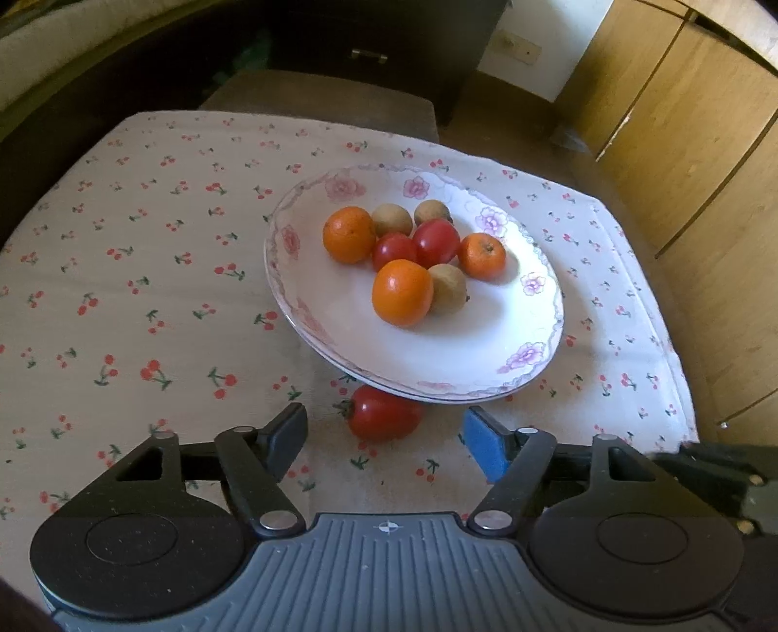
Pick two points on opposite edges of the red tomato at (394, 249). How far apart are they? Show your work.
Real span ≈ 2.6 cm
Opposite edges: (372, 255), (415, 244)
Span in the image = √((415 - 372)² + (255 - 244)²) = 44 px
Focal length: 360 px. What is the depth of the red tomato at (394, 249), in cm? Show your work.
Distance = focal length · real span / span in the image = 360 · 2.6 / 44 = 21.3 cm
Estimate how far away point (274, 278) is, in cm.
16.9
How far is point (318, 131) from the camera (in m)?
0.307
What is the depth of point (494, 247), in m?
0.231
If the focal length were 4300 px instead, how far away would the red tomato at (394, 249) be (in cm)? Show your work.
Distance = focal length · real span / span in the image = 4300 · 2.6 / 44 = 254.1 cm
